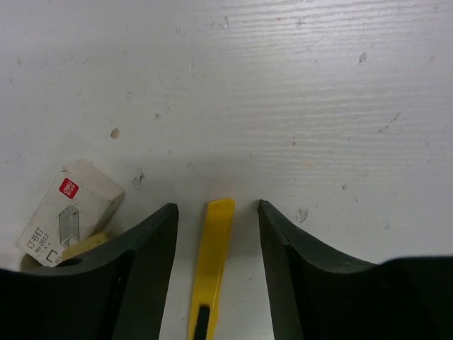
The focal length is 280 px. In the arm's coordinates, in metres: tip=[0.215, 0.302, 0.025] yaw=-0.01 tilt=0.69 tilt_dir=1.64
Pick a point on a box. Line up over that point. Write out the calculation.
Box: at (76, 208)
Where the gripper would land: (218, 208)
Gap right in the picture ≈ -0.069 m
Gap up in the picture ≈ 0.004 m
Picture right, in the arm's axes = (cos(yaw), sin(yaw)) = (cos(-0.01), sin(-0.01)) = (1.000, -0.010)
Picture up, in the arm's axes = (-sin(yaw), cos(yaw)) = (0.010, 1.000)
Move = gap right × picture right + gap up × picture up = -0.069 × (1.000, -0.010) + 0.004 × (0.010, 1.000) = (-0.069, 0.005) m
Goal = tip + move = (0.215, 0.302) + (-0.069, 0.005) = (0.146, 0.307) m
Length of the move = √((-0.069)² + 0.005²) = 0.069 m
Lined up already (within 0.02 m)? 0.069 ≥ 0.02, so no
